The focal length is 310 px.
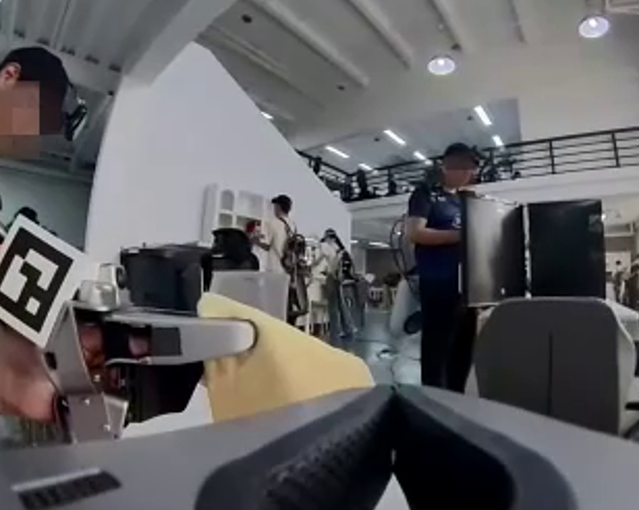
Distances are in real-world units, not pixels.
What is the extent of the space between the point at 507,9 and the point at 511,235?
21.141 ft

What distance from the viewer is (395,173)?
24.498ft

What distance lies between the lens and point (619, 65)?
370.7 centimetres

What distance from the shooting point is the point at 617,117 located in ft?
12.775

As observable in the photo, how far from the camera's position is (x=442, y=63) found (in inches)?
197.73

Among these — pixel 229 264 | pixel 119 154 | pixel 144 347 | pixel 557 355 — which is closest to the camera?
pixel 144 347

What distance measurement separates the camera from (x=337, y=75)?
7.334 metres

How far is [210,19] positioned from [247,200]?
2.517 m

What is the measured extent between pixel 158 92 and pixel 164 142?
0.556 m

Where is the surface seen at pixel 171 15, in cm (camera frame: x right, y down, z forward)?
(-97.0, -139.9, 156.9)

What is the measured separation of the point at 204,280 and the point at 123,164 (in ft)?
5.547

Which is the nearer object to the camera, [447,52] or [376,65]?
[447,52]

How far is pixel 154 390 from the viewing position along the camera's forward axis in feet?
0.756

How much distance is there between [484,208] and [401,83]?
707.7 cm

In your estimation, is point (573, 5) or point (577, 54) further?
point (577, 54)

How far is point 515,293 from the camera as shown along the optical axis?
1.187 meters

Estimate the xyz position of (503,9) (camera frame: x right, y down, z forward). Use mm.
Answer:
(3431, -4982, 4417)

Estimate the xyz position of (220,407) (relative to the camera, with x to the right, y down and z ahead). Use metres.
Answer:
(-0.083, 0.123, 0.246)

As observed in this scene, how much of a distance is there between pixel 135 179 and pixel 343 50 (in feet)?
19.791

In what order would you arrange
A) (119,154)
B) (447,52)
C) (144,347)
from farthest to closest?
1. (447,52)
2. (119,154)
3. (144,347)

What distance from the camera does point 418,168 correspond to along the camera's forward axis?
7.088m

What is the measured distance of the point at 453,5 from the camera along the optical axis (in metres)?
4.683

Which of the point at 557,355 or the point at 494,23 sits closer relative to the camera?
the point at 557,355
